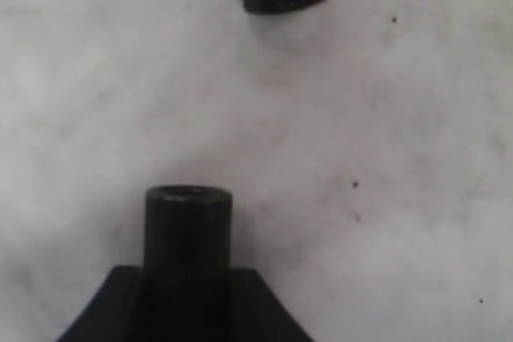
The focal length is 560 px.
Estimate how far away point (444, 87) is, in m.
0.129
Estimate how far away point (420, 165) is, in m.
0.129
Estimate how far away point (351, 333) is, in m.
0.130
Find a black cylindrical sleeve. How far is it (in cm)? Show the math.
Location: (188, 274)
Edge pixels: (142, 276), (228, 277)
Span in pixels = sqrt((228 - 142)^2 + (277 - 276)^2) = 86 px
Physical span ≈ 1.7 cm
Distance from the camera = focal length * physical span / span in pixels = 560 * 1.7 / 86 = 11.1 cm
